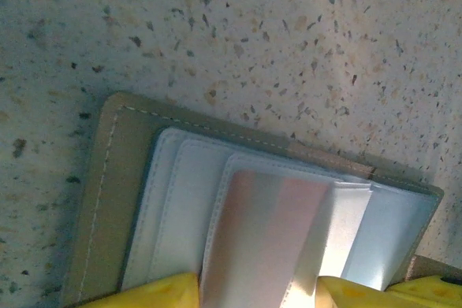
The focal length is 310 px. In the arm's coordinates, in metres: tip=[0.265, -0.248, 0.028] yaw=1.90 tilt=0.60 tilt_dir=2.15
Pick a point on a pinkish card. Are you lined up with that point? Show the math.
Pinkish card: at (268, 235)
Spot straight below the gripper: (235, 270)
Gap right in the image ≈ 0.014 m
Gap up in the image ≈ 0.009 m
Image right, in the arm's axes = (cos(yaw), sin(yaw)) = (cos(1.90), sin(1.90)) = (-0.323, 0.946)
Image up, in the arm's axes = (-sin(yaw), cos(yaw)) = (-0.946, -0.323)
Move = gap right × image right + gap up × image up = 0.014 × (-0.323, 0.946) + 0.009 × (-0.946, -0.323) = (-0.013, 0.010) m
Goal = tip + move = (0.265, -0.248) + (-0.013, 0.010) = (0.252, -0.238) m
Distance to move = √((-0.013)² + 0.010²) = 0.016 m
Lined up (within 0.02 m)? 0.016 < 0.02, so yes
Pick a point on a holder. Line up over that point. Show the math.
Holder: at (110, 195)
Spot straight below the gripper: (235, 270)
Gap right in the image ≈ -0.034 m
Gap up in the image ≈ 0.033 m
Image right, in the arm's axes = (cos(yaw), sin(yaw)) = (cos(1.90), sin(1.90)) = (-0.323, 0.946)
Image up, in the arm's axes = (-sin(yaw), cos(yaw)) = (-0.946, -0.323)
Move = gap right × image right + gap up × image up = -0.034 × (-0.323, 0.946) + 0.033 × (-0.946, -0.323) = (-0.020, -0.043) m
Goal = tip + move = (0.265, -0.248) + (-0.020, -0.043) = (0.245, -0.291) m
Distance to move = √((-0.020)² + (-0.043)²) = 0.047 m
Already lined up (within 0.02 m)? 0.047 ≥ 0.02, so no
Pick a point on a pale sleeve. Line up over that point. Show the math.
Pale sleeve: at (236, 306)
Spot straight below the gripper: (235, 270)
Gap right in the image ≈ 0.000 m
Gap up in the image ≈ -0.015 m
Image right, in the arm's axes = (cos(yaw), sin(yaw)) = (cos(1.90), sin(1.90)) = (-0.323, 0.946)
Image up, in the arm's axes = (-sin(yaw), cos(yaw)) = (-0.946, -0.323)
Move = gap right × image right + gap up × image up = 0.000 × (-0.323, 0.946) + (-0.015) × (-0.946, -0.323) = (0.014, 0.005) m
Goal = tip + move = (0.265, -0.248) + (0.014, 0.005) = (0.279, -0.243) m
Distance to move = √(0.014² + 0.005²) = 0.015 m
Already lined up (within 0.02 m)? 0.015 < 0.02, so yes
